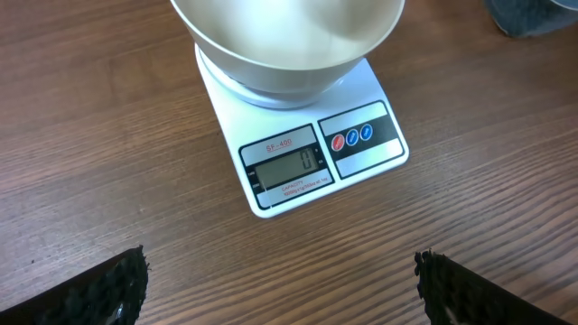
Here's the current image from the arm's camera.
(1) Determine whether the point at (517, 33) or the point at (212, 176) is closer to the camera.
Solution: point at (212, 176)
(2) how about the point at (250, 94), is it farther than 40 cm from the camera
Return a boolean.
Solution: false
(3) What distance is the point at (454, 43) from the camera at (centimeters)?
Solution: 33.0
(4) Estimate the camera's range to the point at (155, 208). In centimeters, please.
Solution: 24.2
